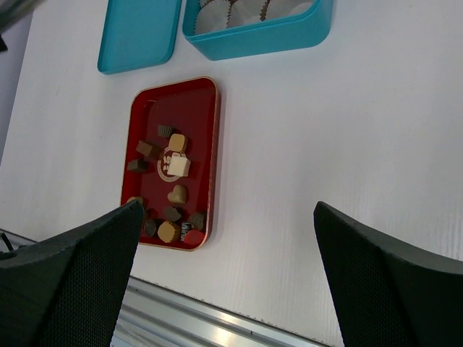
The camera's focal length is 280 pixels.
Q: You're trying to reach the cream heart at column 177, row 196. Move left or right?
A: left
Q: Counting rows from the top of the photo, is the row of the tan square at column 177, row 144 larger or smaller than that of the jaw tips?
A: smaller
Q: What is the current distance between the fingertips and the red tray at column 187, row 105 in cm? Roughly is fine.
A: 31
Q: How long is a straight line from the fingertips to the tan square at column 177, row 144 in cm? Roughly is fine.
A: 28
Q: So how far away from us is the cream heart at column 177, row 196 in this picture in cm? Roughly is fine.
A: 39
